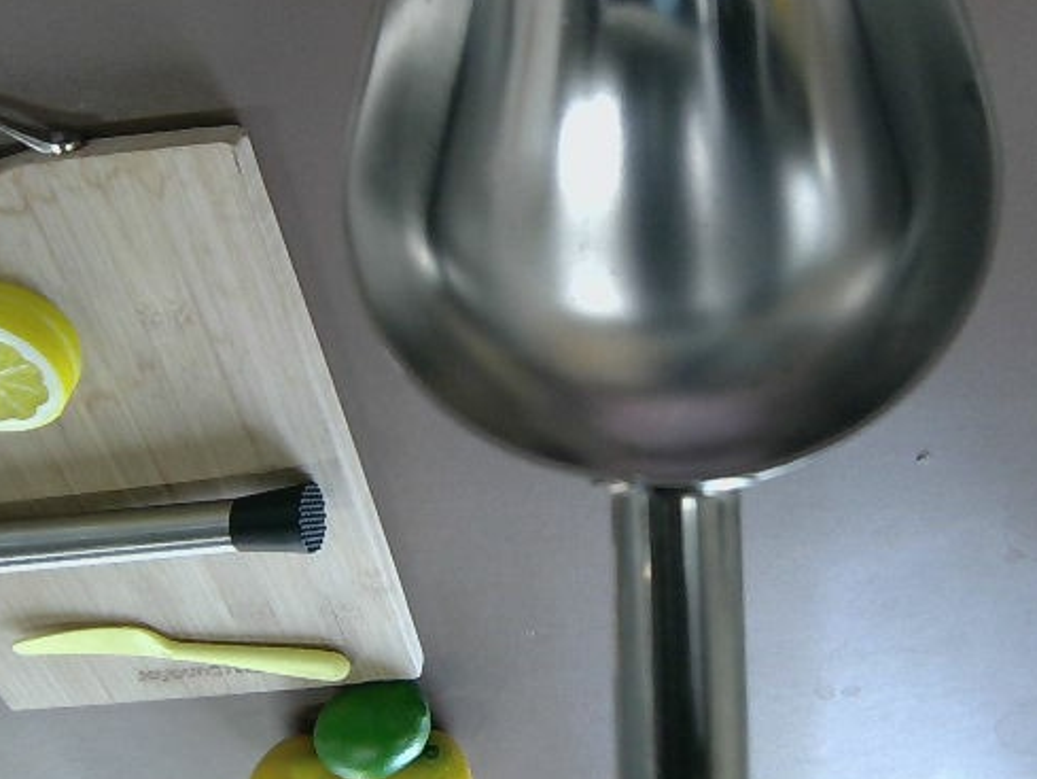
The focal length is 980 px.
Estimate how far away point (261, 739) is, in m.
0.609
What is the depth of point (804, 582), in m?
0.532
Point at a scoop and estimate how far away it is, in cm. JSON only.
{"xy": [671, 179], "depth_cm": 11.2}
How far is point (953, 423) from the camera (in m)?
0.466
